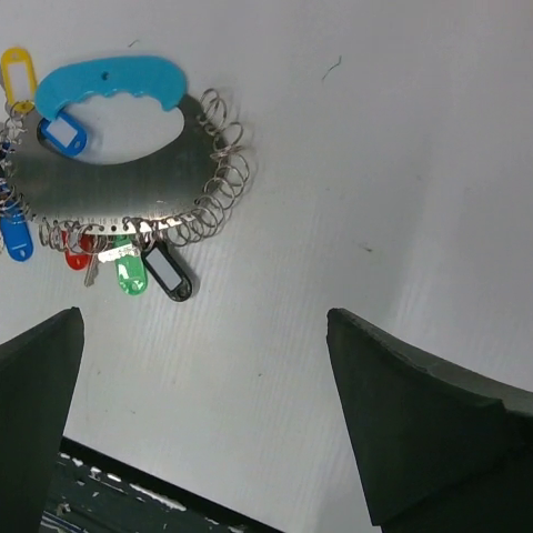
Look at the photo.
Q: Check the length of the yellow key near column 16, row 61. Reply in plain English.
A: At its longest, the yellow key near column 16, row 61 measures roughly 0.052m.
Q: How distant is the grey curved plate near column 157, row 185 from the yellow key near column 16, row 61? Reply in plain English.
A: A string stretched from the yellow key near column 16, row 61 to the grey curved plate near column 157, row 185 would measure 0.154m.
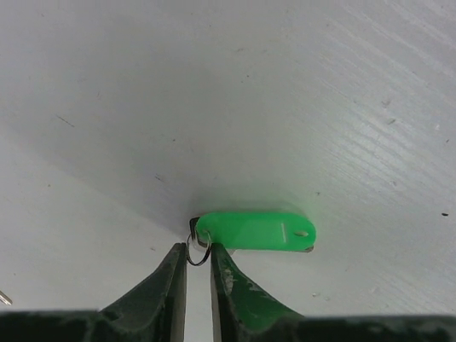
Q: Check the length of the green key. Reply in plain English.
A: At its longest, the green key measures roughly 0.048m.
